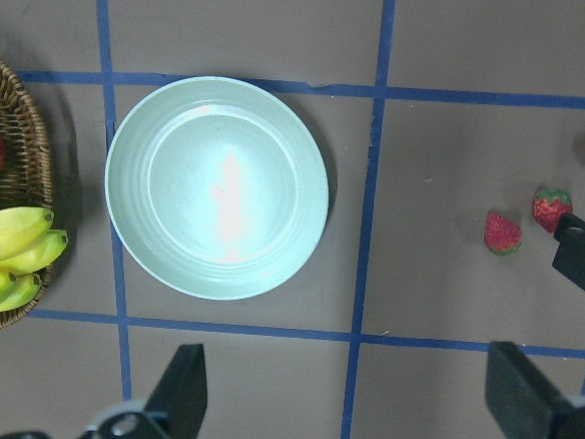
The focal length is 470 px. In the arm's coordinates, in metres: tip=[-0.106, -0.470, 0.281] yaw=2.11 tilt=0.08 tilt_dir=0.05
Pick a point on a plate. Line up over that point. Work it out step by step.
Plate: at (217, 182)
Going straight down, the gripper lands at: (341, 198)
Gap right in the image ≈ -0.112 m
Gap up in the image ≈ 0.016 m
Image right, in the arm's axes = (cos(yaw), sin(yaw)) = (cos(2.11), sin(2.11)) = (-0.513, 0.858)
Image up, in the arm's axes = (-sin(yaw), cos(yaw)) = (-0.858, -0.513)
Move = gap right * image right + gap up * image up = -0.112 * (-0.513, 0.858) + 0.016 * (-0.858, -0.513) = (0.044, -0.104) m
Target = tip + move = (-0.106, -0.470) + (0.044, -0.104) = (-0.062, -0.574) m
Length of the move = sqrt(0.044^2 + (-0.104)^2) = 0.113 m
Lined up before the move (within 0.02 m)? 0.113 >= 0.02, so no
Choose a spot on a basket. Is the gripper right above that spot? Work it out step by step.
Basket: at (24, 182)
Going straight down, the gripper lands at: (341, 198)
Gap right in the image ≈ -0.292 m
Gap up in the image ≈ 0.018 m
Image right, in the arm's axes = (cos(yaw), sin(yaw)) = (cos(2.11), sin(2.11)) = (-0.513, 0.858)
Image up, in the arm's axes = (-sin(yaw), cos(yaw)) = (-0.858, -0.513)
Move = gap right * image right + gap up * image up = -0.292 * (-0.513, 0.858) + 0.018 * (-0.858, -0.513) = (0.134, -0.260) m
Target = tip + move = (-0.106, -0.470) + (0.134, -0.260) = (0.028, -0.730) m
Length of the move = sqrt(0.134^2 + (-0.260)^2) = 0.292 m
Lined up (within 0.02 m)? 0.292 >= 0.02, so no
